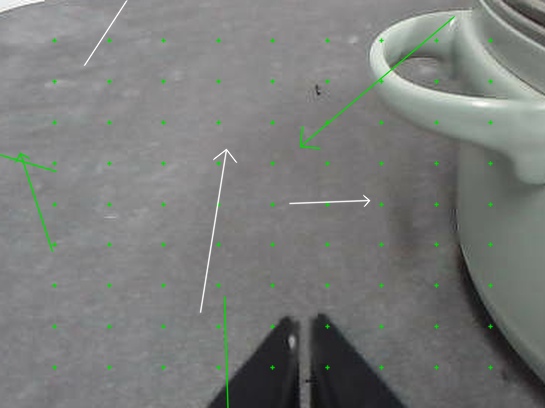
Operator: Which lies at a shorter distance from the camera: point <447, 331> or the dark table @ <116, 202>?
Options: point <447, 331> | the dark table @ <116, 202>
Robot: point <447, 331>
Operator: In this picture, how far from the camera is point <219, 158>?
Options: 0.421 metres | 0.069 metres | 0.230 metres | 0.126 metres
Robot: 0.421 metres
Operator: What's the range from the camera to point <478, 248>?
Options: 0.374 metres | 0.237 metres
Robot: 0.237 metres
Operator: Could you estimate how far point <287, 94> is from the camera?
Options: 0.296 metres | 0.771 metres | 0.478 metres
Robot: 0.478 metres
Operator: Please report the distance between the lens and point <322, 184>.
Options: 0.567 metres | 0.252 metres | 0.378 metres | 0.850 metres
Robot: 0.378 metres
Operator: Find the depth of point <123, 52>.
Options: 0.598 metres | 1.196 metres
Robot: 0.598 metres
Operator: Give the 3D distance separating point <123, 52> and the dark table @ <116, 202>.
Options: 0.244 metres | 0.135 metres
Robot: 0.244 metres
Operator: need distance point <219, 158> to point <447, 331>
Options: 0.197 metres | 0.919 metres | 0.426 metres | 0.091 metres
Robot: 0.197 metres
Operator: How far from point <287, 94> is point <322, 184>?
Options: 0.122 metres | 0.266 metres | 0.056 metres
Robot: 0.122 metres
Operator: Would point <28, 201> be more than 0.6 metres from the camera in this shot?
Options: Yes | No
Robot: No
